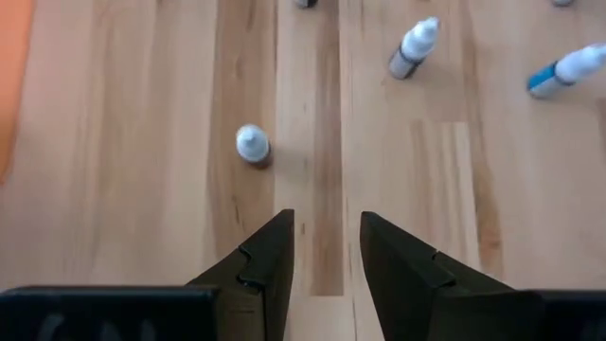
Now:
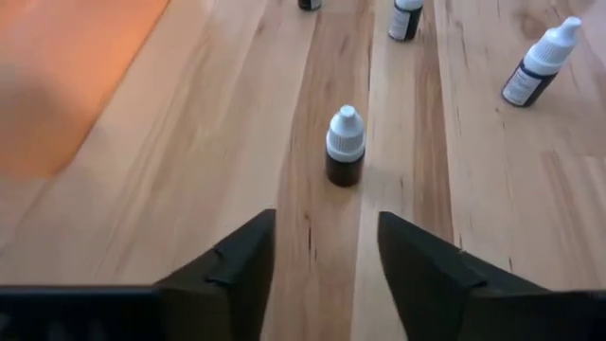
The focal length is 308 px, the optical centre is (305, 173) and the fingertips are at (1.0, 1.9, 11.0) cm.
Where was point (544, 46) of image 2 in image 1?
[413, 40]
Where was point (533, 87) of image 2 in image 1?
[408, 67]
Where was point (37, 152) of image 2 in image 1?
out of view
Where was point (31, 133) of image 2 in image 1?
out of view
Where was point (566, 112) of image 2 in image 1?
[434, 81]
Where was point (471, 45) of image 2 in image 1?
[368, 11]
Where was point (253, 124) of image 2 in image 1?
[175, 114]
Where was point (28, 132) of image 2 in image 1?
out of view
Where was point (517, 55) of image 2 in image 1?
[405, 22]
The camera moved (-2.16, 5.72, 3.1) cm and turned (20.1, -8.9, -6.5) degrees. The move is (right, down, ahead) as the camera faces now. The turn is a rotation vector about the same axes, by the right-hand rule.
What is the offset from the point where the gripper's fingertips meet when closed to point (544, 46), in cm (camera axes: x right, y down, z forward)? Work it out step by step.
Same point in image 1: (413, 40)
Lens distortion: small
With the camera's turn undone = (413, 40) rotated by (-20.1, 8.9, 6.5) degrees = (468, 166)
Shift in y = 166 - 46 = 120 px
Pixels from centre = 166 - 173 = -7 px
Depth = (focal length × move down - pixels from centre × move ahead) / shift = (308 × 5.72 - (-7) × 3.1) / 120 = (1761.76 - (-21.7)) / 120 = 1783.46 / 120 = 14.9 cm
Right of the camera ≈ 11.8 cm
Down from the camera ≈ -6.2 cm
Offset = (right, down, depth) - fingertips = (11.8, -6.2, 14.9) - (1.0, 1.9, 11.0) = (10.8, -8.1, 3.9) cm
Would closing now pinch that exact spot? no
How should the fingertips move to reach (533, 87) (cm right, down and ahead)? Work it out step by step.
Same point in image 1: (408, 67)
Lens distortion: small
With the camera's turn undone = (408, 67) rotated by (-20.1, 8.9, 6.5) degrees = (464, 191)
Shift in y = 191 - 87 = 104 px
Pixels from centre = 191 - 173 = 18 px
Depth = (focal length × move down - pixels from centre × move ahead) / shift = (308 × 5.72 - 18 × 3.1) / 104 = (1761.76 - 55.8) / 104 = 1705.96 / 104 = 16.4 cm
Right of the camera ≈ 12.4 cm
Down from the camera ≈ -4.6 cm
Offset = (right, down, depth) - fingertips = (12.4, -4.6, 16.4) - (1.0, 1.9, 11.0) = (11.4, -6.5, 5.4) cm
Would closing now pinch that exact spot? no
